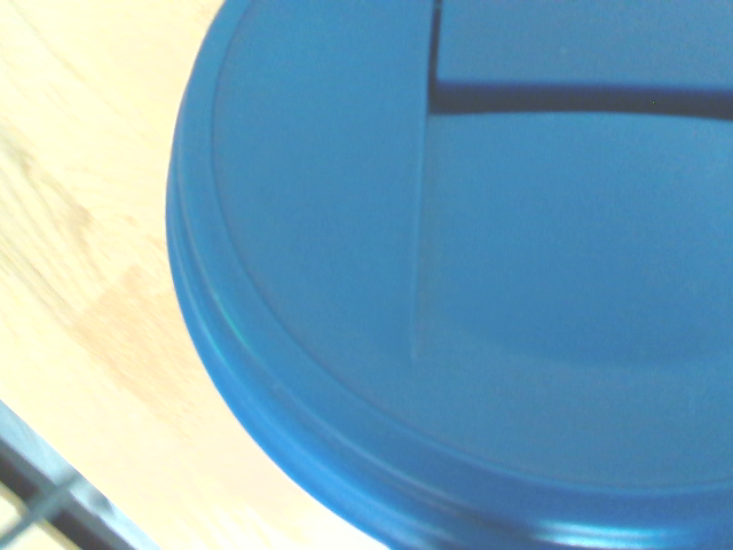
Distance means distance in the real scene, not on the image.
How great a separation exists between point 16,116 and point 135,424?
16.7 centimetres

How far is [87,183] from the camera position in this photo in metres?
0.353

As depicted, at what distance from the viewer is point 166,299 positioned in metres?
0.356

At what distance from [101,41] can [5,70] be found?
2.02 inches

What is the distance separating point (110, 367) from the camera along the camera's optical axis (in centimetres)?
36.1

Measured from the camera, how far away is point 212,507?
371 mm

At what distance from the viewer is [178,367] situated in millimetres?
360

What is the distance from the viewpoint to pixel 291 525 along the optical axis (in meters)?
0.371

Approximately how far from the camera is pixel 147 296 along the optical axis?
0.356 meters

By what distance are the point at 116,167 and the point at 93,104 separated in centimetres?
3.2

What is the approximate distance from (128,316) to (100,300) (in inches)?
0.64

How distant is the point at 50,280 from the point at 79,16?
131 mm

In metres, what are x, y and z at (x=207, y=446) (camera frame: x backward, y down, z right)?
(-0.364, 0.092, -0.084)

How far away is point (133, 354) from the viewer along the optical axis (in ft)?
1.181

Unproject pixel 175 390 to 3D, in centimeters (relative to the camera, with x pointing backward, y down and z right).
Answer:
(-36.1, 6.3, -10.0)

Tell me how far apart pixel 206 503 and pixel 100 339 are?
0.338 feet

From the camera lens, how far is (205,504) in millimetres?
371

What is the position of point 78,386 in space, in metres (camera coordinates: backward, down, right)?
(-0.362, 0.061, -0.150)
